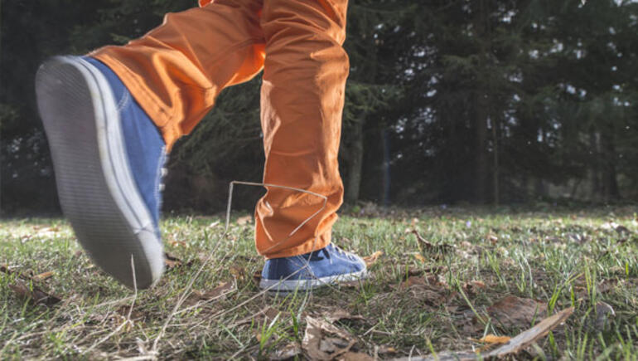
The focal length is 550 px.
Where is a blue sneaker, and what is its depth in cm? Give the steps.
Location: (105, 166)
Opposite edges: (69, 56), (143, 287)
Span in the image = sqrt((143 - 69)**2 + (287 - 56)**2) = 243 px
Physical span ~ 27.0 cm
Depth = focal length * physical span / span in the image = 550 * 27.0 / 243 = 61.1 cm
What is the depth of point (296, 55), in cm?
77.5
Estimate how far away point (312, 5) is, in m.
0.788
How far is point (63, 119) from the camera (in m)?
0.611
